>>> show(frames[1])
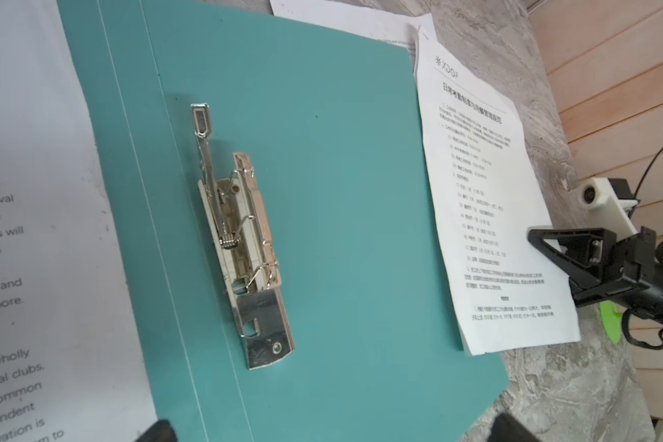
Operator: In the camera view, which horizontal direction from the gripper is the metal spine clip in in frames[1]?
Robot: left
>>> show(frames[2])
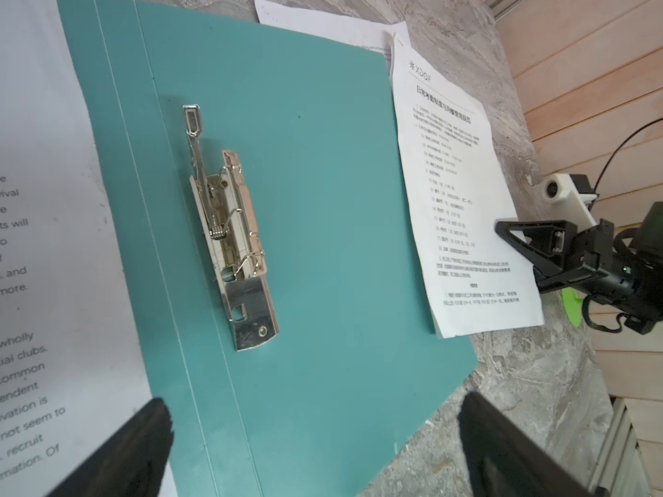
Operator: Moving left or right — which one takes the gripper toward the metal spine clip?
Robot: left
